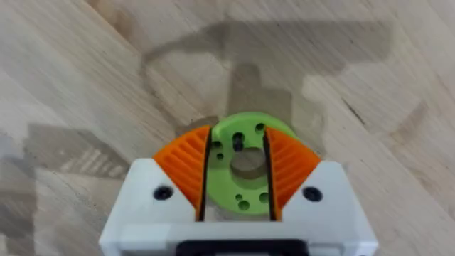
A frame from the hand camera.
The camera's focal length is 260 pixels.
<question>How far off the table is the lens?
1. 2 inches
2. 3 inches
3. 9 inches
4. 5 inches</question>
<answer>3</answer>
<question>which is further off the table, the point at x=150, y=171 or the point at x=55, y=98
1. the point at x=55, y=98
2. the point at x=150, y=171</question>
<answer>2</answer>
